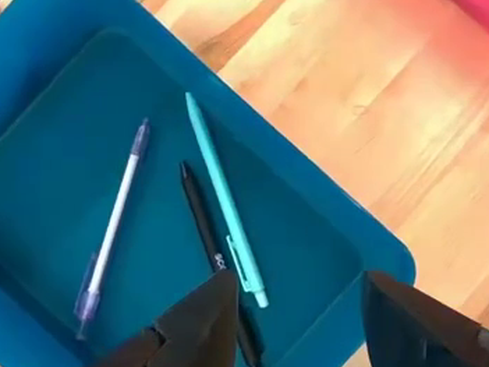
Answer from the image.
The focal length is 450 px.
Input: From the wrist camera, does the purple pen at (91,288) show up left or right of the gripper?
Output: Left
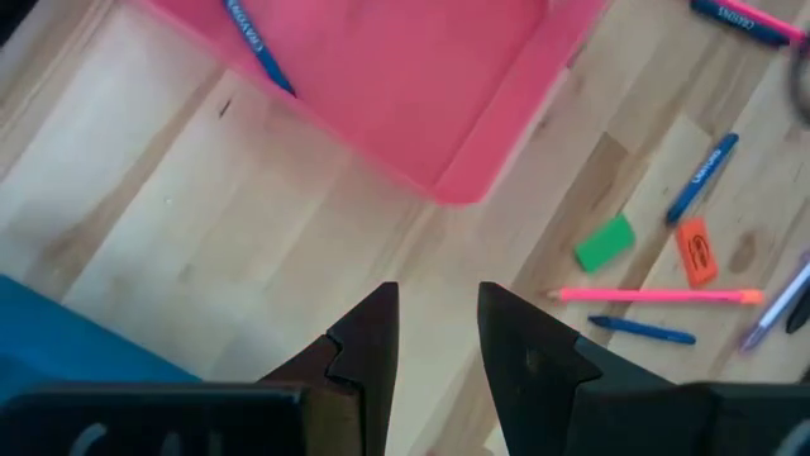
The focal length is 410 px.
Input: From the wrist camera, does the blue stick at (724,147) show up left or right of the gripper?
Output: Right
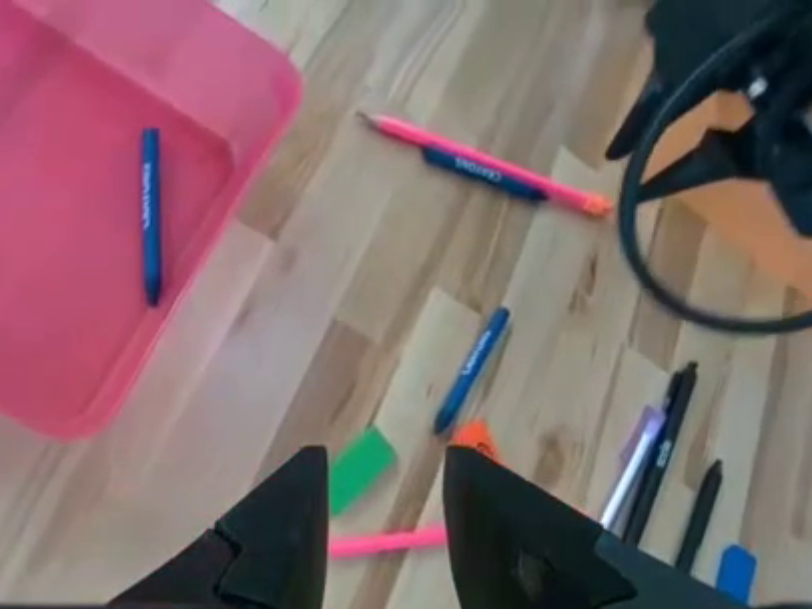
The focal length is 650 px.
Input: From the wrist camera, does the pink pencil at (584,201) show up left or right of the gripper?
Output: Right
